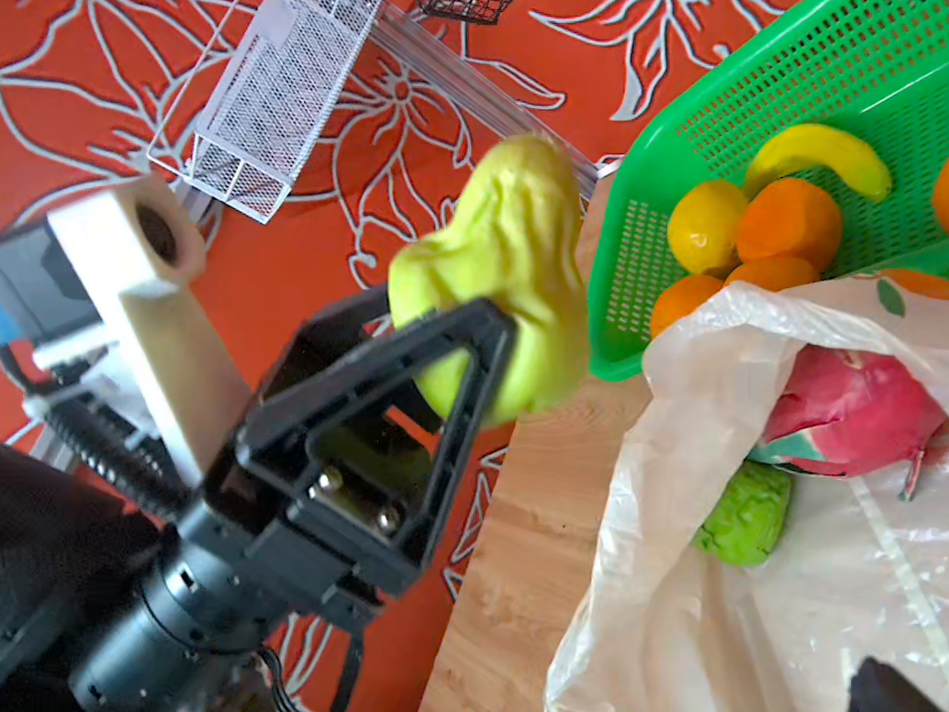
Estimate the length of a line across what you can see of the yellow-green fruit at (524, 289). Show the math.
Actual size ≈ 6.3 cm
Edges: (454, 213), (587, 357)
Size in the image = √((587 - 454)² + (357 - 213)²) = 196 px
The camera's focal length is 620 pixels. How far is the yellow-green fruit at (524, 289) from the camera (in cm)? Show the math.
Depth = focal length × actual size / size in the image = 620 × 6.3 / 196 = 19.9 cm
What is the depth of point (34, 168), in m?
0.579
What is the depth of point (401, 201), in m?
0.777
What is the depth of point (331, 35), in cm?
63.5
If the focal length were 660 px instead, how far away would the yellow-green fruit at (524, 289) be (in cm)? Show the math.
Depth = focal length × actual size / size in the image = 660 × 6.3 / 196 = 21.2 cm
